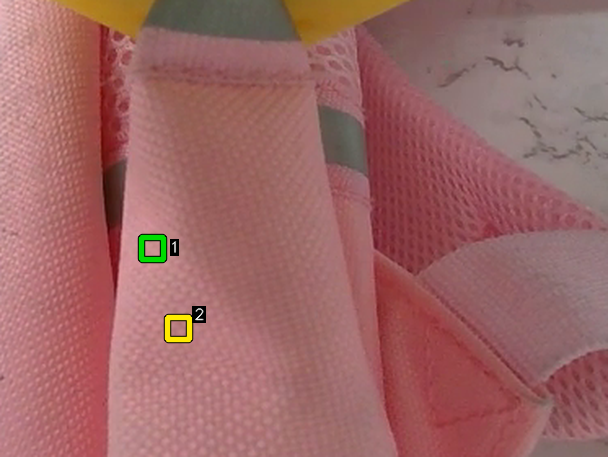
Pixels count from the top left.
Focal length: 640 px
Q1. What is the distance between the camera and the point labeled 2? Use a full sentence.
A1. The distance between the lens and the point labeled 2 is 5.9 cm.

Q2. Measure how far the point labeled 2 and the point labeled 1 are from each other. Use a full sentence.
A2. Going straight from the point labeled 2 to the point labeled 1 covers 0.8 cm.

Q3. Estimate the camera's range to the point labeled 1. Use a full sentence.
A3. The range from the camera to the point labeled 1 is 6.1 cm.

